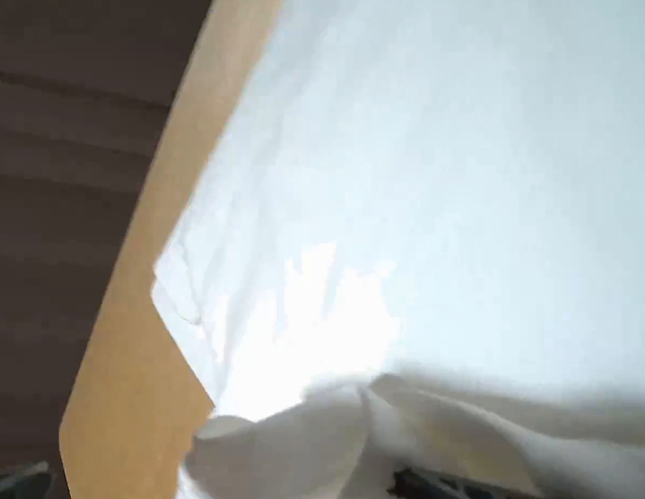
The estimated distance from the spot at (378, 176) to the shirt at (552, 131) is 5.4 cm.
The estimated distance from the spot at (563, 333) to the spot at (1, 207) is 89.5 cm.
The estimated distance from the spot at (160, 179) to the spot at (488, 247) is 21.1 cm.
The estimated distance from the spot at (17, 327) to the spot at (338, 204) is 102.5 cm.
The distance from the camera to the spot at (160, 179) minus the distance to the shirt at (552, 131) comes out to 16.7 cm.
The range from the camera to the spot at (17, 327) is 97.9 cm.
